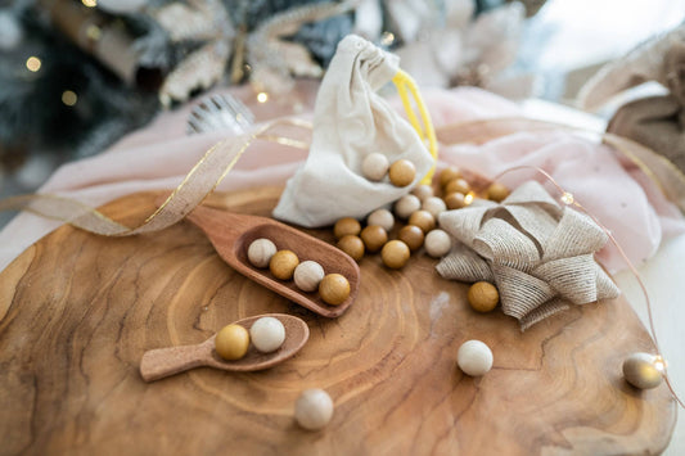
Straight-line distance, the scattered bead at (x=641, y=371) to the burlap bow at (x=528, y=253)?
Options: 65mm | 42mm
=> 65mm
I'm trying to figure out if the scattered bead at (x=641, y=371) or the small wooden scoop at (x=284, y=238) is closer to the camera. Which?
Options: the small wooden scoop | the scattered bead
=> the scattered bead
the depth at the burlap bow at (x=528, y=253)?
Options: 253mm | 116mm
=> 253mm
